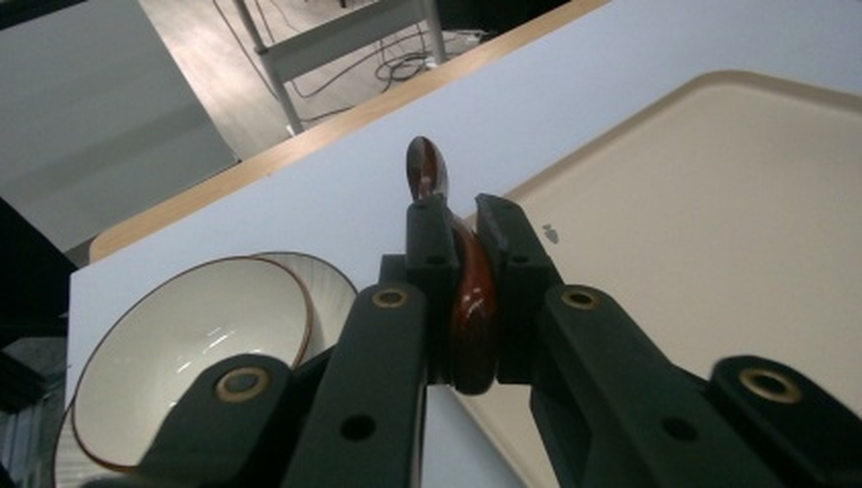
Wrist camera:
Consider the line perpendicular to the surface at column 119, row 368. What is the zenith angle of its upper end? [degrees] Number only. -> 75
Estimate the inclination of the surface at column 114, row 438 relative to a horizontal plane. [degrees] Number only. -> 79
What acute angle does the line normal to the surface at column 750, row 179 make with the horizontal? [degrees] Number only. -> 89
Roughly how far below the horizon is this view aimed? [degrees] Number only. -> 43
